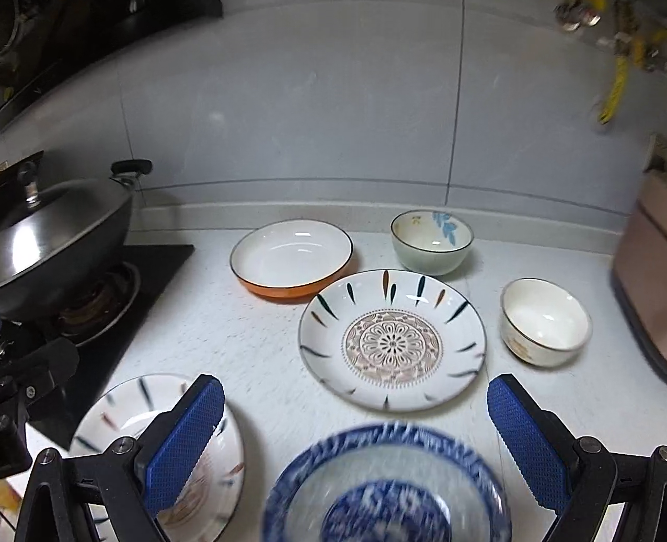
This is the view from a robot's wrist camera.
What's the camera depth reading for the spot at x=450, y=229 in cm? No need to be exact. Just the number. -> 49
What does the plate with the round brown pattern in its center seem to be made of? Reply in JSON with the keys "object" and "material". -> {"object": "patterned plate", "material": "ceramic"}
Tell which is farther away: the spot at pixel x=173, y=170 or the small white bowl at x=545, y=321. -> spot at pixel x=173, y=170
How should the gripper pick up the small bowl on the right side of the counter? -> Grip the rim gently, keep it level
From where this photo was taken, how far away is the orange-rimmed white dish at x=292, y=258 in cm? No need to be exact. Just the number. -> 46
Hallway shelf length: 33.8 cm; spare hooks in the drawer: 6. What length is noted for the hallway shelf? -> 33.8 cm
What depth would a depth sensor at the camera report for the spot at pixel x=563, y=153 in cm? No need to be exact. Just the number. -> 44
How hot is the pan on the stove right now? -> I can't tell the pan's temperature from a photo.
